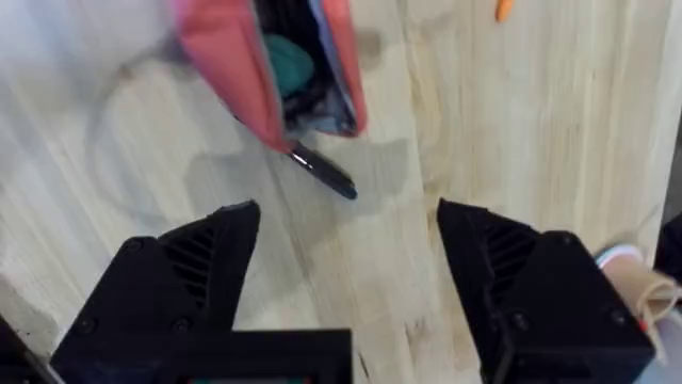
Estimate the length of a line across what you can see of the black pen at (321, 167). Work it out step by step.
True size: about 7.1 cm
Endpoints: (294, 148), (357, 193)
Apparent size = sqrt((357 - 294)^2 + (193 - 148)^2) = 77 px
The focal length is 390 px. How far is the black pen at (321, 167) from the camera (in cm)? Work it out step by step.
Depth = focal length * true size / apparent size = 390 * 7.1 / 77 = 36.0 cm
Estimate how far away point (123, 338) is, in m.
0.105
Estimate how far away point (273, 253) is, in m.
0.366
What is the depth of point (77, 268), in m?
0.323
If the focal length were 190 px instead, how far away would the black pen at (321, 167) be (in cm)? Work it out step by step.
Depth = focal length * true size / apparent size = 190 * 7.1 / 77 = 17.5 cm
